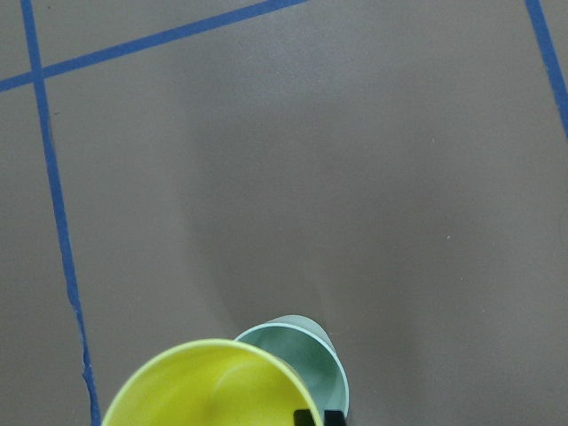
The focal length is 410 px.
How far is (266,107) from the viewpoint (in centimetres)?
33.1

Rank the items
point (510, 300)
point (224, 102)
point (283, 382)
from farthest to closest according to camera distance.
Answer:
point (224, 102)
point (510, 300)
point (283, 382)

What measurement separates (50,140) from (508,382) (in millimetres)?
412

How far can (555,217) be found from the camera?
0.30 meters

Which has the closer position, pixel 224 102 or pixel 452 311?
pixel 452 311

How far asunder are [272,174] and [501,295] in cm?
19.4

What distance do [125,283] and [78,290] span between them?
42mm

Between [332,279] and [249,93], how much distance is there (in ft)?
0.53

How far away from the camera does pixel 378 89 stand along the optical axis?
321 mm

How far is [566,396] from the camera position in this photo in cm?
29.1

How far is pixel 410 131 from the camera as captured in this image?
1.038ft

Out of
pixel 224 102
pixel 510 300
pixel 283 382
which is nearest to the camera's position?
pixel 283 382

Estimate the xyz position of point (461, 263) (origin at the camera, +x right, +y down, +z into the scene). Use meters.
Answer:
(0.132, 0.039, 0.306)

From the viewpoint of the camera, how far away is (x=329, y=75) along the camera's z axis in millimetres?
327

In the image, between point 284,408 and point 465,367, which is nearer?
point 284,408

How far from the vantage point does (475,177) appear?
12.15 inches

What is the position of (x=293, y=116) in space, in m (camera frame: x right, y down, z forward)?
(0.007, -0.076, 0.328)

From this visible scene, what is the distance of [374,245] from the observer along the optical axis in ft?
1.03

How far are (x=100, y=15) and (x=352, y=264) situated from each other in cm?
30.1

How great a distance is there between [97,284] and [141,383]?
0.596 ft

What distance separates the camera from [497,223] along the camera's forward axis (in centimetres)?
30.5

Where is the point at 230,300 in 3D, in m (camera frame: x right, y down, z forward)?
(-0.043, 0.070, 0.324)

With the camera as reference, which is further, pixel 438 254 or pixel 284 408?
pixel 438 254
